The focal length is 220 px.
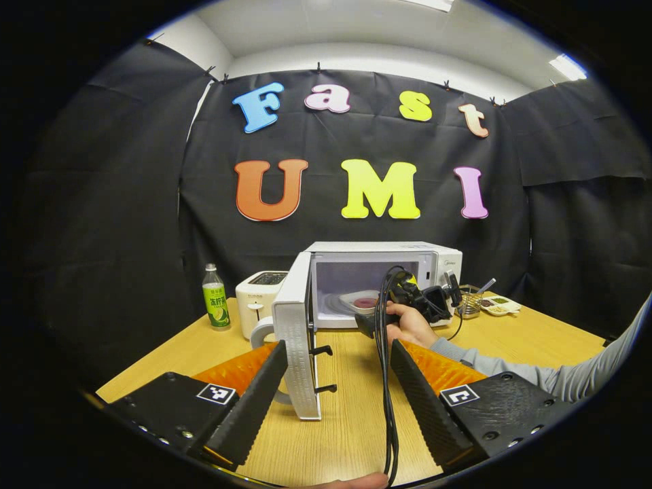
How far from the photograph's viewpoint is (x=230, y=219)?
0.845 meters

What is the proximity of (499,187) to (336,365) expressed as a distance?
46.13 inches

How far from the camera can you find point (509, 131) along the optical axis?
81.0 cm

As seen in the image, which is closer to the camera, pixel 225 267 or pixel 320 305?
pixel 320 305

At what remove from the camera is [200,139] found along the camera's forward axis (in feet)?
2.657

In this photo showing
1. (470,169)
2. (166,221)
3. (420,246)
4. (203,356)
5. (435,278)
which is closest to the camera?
(203,356)

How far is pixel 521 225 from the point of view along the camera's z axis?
2.700 feet

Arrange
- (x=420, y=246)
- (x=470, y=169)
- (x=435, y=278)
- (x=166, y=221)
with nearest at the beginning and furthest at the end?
(x=435, y=278), (x=420, y=246), (x=166, y=221), (x=470, y=169)

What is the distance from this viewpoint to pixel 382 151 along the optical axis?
0.872m

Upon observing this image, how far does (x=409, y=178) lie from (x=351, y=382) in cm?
89.1

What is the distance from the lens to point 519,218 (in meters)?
0.823

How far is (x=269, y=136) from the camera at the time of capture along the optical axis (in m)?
0.845

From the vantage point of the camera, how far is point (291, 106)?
0.838 metres

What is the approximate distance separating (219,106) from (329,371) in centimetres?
130.4

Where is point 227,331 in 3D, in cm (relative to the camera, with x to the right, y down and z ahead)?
(-27.1, 25.9, 49.7)

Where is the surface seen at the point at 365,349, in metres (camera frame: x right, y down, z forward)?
(0.086, 0.279, 0.447)

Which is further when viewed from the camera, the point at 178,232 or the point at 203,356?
the point at 178,232

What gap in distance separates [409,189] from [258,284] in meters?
0.750

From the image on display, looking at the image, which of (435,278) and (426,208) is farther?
(426,208)

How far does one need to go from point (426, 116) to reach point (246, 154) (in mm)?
916

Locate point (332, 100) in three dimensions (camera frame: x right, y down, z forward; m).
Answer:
(0.009, -0.803, 0.843)

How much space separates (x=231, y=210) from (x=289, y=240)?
0.292 meters

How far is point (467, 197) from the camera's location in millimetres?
831
